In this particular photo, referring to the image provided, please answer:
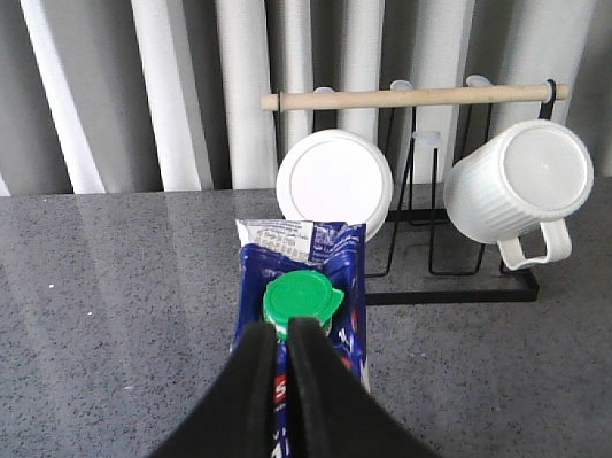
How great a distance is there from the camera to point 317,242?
0.893 ft

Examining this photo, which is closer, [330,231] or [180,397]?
[330,231]

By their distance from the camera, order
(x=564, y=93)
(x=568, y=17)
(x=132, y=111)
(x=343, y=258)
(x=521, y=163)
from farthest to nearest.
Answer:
1. (x=132, y=111)
2. (x=568, y=17)
3. (x=564, y=93)
4. (x=521, y=163)
5. (x=343, y=258)

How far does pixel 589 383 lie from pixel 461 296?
11.8cm

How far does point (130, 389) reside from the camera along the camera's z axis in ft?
1.449

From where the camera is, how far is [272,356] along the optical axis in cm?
9.8

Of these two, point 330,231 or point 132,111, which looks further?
point 132,111

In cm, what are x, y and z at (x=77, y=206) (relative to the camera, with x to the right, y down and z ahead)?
(-26.4, -2.7, 64.9)

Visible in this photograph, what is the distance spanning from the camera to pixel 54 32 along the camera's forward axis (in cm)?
54.5

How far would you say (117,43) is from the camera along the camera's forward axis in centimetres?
58.8

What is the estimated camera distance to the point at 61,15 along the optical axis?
54.1 centimetres

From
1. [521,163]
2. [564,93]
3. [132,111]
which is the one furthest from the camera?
[132,111]

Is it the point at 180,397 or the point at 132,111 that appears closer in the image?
the point at 180,397

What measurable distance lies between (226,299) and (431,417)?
207 mm

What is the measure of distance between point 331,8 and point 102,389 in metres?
0.409

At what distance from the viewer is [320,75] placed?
0.594 meters

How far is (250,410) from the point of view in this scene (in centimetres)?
7.8

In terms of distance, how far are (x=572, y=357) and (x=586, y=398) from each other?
40 millimetres

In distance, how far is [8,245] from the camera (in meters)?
0.592

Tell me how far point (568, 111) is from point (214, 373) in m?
0.489

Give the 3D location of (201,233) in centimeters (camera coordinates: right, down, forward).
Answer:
(-11.2, 0.5, 60.3)

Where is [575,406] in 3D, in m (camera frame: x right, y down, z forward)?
(0.198, 0.130, 0.425)

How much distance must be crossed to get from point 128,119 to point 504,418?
0.486 meters
